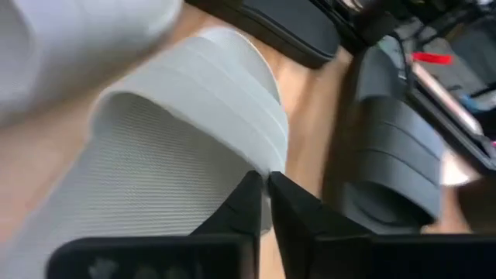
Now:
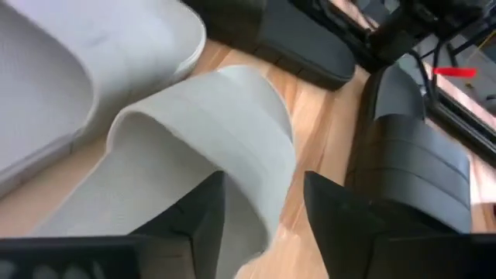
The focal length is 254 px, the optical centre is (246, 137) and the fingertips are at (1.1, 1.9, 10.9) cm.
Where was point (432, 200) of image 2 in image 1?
[406, 181]
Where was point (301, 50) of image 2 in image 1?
[286, 23]
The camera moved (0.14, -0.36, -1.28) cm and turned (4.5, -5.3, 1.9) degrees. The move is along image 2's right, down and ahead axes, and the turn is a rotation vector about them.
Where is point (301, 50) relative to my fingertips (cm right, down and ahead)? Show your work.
In image 1: (286, 23)
Lens distortion: small
Without the rotation = (286, 23) rotated by (-4.5, 5.3, -1.9) degrees = (305, 43)
Shift in y = 43 - 50 = -7 px, too small to triangulate
Estimated depth: about 26.5 cm
Right of the camera = (x - centre x) * depth / focal length = (301 - 246) * 26.5 / 254 = 5.7 cm
Down from the camera = (y - centre y) * depth / focal length = (50 - 137) * 26.5 / 254 = -9.1 cm
Offset = (right, down, depth) - fingertips = (5.7, -9.1, 26.5) - (1.1, 1.9, 10.9) = (4.6, -11.0, 15.6) cm
Between the fingers? no
